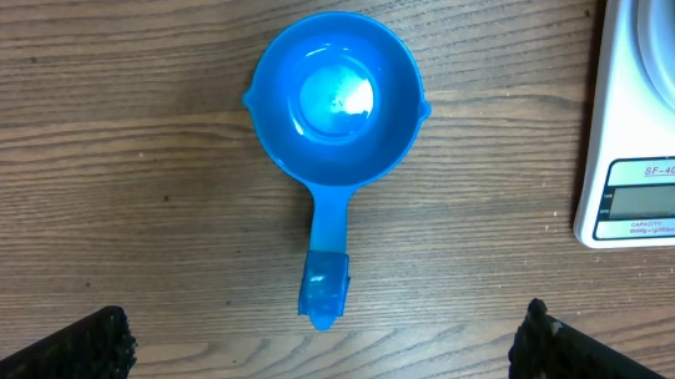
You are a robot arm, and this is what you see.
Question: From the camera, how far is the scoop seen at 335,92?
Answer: approximately 9.6 inches

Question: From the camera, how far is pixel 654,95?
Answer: approximately 9.1 inches

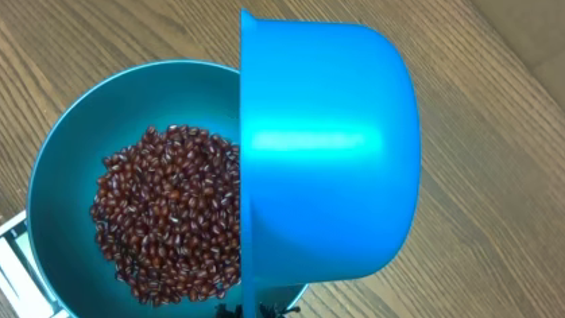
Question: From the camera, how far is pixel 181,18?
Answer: approximately 15.0 inches

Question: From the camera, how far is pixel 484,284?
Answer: approximately 14.8 inches

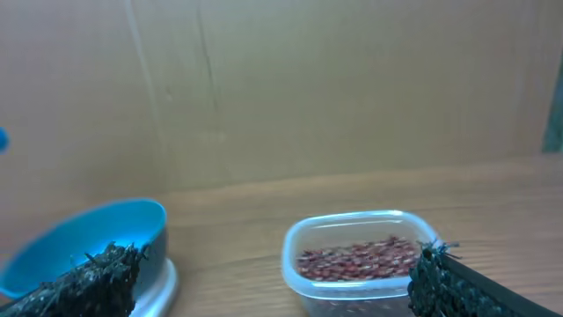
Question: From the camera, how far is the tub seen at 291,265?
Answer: approximately 11.3 inches

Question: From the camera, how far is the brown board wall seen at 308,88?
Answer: approximately 22.9 inches

